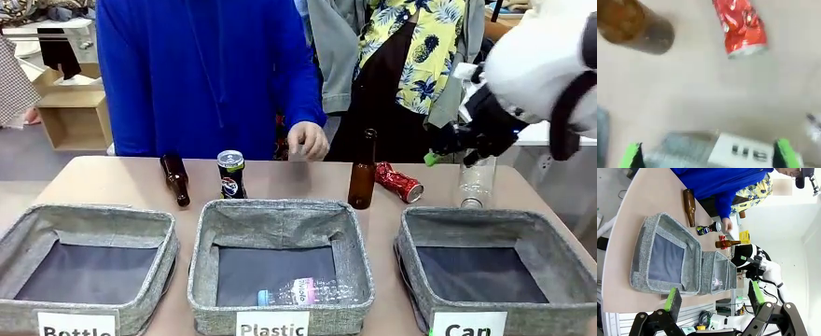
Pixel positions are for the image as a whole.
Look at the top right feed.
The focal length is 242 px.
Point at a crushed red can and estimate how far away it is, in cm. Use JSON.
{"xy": [734, 9], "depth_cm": 27.6}
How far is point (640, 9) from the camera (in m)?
0.24
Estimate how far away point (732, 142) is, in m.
0.30
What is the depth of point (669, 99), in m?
0.33
